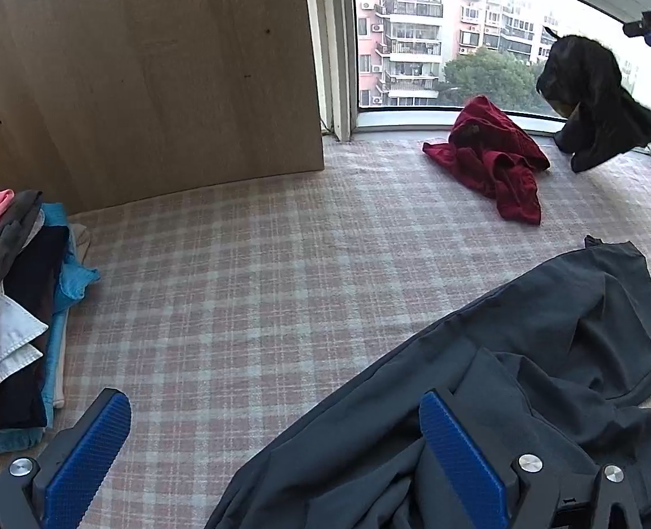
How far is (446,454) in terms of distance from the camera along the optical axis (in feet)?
0.289

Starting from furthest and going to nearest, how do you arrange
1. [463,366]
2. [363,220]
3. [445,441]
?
[363,220]
[463,366]
[445,441]

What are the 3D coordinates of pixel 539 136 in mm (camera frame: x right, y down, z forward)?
(432, -256, 568)

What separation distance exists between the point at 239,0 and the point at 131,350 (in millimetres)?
403

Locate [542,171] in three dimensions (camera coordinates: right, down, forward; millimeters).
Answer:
(365, -157, 488)

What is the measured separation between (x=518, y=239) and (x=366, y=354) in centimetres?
25.3

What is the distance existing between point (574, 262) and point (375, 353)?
270 millimetres

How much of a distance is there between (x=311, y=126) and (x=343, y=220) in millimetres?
134

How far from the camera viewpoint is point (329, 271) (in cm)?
36.8

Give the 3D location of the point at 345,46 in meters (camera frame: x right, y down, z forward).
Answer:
(0.038, -0.305, 0.421)

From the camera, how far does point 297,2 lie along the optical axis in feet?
1.039

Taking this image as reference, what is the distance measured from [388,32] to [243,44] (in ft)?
0.807

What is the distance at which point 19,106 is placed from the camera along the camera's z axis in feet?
1.005

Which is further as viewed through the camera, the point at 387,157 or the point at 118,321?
the point at 387,157

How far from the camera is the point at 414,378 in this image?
10.36 inches

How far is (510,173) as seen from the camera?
42.5 centimetres

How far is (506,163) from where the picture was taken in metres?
0.432

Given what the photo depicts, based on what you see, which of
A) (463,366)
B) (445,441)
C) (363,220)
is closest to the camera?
(445,441)

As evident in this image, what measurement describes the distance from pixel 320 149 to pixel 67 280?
36.1 centimetres

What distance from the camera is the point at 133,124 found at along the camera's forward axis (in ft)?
1.245

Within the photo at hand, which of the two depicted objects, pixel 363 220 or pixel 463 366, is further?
pixel 363 220

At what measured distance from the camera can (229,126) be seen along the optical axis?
1.356 feet
